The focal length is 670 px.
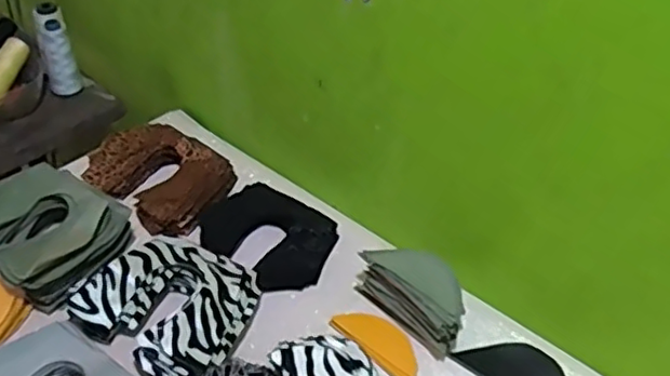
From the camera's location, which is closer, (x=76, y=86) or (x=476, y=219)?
(x=476, y=219)

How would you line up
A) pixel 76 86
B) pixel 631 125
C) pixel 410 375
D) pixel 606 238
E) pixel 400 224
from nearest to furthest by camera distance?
pixel 631 125
pixel 606 238
pixel 410 375
pixel 400 224
pixel 76 86

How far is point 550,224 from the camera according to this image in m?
0.648

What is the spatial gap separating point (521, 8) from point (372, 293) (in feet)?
1.109

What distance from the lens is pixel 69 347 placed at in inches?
25.41

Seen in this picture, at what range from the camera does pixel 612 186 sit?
1.928 feet

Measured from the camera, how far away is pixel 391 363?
2.239 ft

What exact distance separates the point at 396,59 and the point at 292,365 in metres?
0.324

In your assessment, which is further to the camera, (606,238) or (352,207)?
(352,207)

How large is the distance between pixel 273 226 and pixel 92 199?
0.212 m

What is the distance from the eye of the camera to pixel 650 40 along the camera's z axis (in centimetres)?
50.7

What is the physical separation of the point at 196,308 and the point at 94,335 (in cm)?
11.3

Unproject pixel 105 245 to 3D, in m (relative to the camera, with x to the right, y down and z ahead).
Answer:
(-0.251, 0.063, 0.730)

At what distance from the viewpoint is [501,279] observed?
0.706m

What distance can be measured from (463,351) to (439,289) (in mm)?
82

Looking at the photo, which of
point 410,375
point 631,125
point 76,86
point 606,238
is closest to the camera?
point 631,125

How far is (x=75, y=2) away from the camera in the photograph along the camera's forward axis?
109.9 centimetres

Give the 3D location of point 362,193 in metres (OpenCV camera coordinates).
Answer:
(0.034, 0.007, 0.815)

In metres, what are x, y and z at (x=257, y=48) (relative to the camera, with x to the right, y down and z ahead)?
(-0.094, -0.171, 0.815)

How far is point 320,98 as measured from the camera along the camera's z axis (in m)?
0.786

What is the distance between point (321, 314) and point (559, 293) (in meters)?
0.258

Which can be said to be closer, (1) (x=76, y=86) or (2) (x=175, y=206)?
(2) (x=175, y=206)

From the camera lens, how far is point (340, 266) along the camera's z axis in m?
0.779
